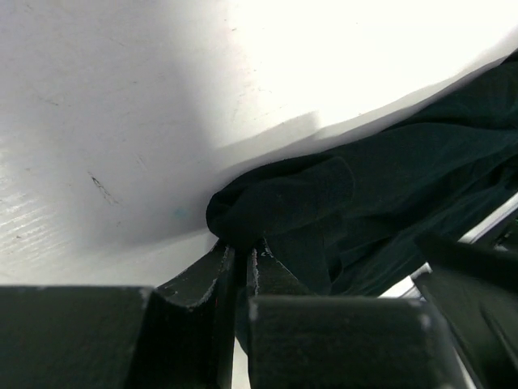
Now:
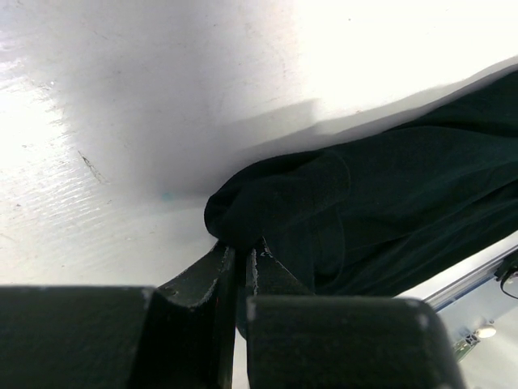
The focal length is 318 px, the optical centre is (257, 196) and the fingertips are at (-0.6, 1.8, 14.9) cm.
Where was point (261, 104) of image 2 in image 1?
[273, 111]
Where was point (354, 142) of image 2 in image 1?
[355, 144]
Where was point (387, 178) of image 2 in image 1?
[389, 178]
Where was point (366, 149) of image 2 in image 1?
[368, 150]
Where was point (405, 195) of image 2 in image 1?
[403, 193]
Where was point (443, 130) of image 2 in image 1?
[439, 125]
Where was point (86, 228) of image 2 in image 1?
[92, 256]
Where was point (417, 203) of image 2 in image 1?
[410, 200]
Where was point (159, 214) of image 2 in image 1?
[170, 233]
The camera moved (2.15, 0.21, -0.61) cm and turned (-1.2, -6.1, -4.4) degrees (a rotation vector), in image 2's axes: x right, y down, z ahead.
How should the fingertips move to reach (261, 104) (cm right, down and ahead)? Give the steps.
Match in image 1: (273, 111)
Lens distortion: small
Without the rotation = (273, 111) rotated by (1.2, 6.1, 4.4) degrees = (314, 106)
Parallax in x = 314 - 261 = 53 px
Pixels from centre = 314 - 257 = 57 px
Depth = (focal length * move right - pixels from centre * move ahead) / parallax = (318 * 2.15 - 57 * (-0.61)) / 53 = (683.7 - (-34.77)) / 53 = 718.47 / 53 = 13.6 cm
Right of the camera = (x - centre x) * depth / focal length = (261 - 257) * 13.6 / 318 = 0.2 cm
Down from the camera = (y - centre y) * depth / focal length = (104 - 196) * 13.6 / 318 = -3.9 cm
From the fingertips = (right, down, depth) - fingertips = (0.2, -3.9, 13.6) - (-0.6, 1.8, 14.9) = (0.8, -5.7, -1.3) cm
Between the fingers? no
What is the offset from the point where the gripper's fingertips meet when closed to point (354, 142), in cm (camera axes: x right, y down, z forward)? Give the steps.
Match in image 1: (355, 144)
Lens distortion: small
Without the rotation = (355, 144) rotated by (1.2, 6.1, 4.4) degrees = (398, 144)
Parallax in x = 398 - 354 = 44 px
Pixels from centre = 398 - 257 = 141 px
Depth = (focal length * move right - pixels from centre * move ahead) / parallax = (318 * 2.15 - 141 * (-0.61)) / 44 = (683.7 - (-86.01)) / 44 = 769.71 / 44 = 17.5 cm
Right of the camera = (x - centre x) * depth / focal length = (354 - 257) * 17.5 / 318 = 5.3 cm
Down from the camera = (y - centre y) * depth / focal length = (142 - 196) * 17.5 / 318 = -3.0 cm
From the fingertips = (right, down, depth) - fingertips = (5.3, -3.0, 17.5) - (-0.6, 1.8, 14.9) = (5.9, -4.8, 2.6) cm
Between the fingers? no
